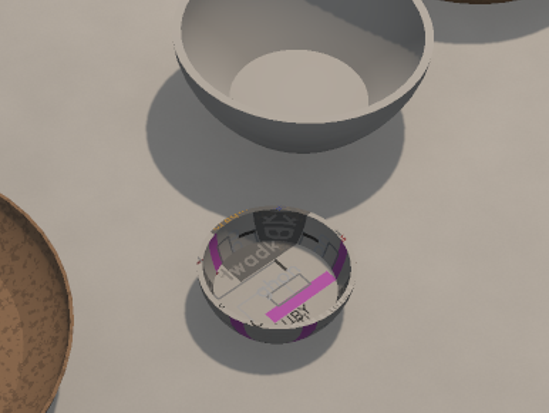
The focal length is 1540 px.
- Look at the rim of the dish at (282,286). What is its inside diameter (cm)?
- 4.9 cm
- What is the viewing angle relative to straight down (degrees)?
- 42 deg
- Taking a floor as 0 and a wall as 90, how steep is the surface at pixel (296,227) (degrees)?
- 73 deg
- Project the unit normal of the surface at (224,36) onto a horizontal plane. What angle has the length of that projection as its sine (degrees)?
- 56 deg
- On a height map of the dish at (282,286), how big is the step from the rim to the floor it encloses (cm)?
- 1.2 cm
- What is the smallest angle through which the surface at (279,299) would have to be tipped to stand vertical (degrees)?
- 90 deg
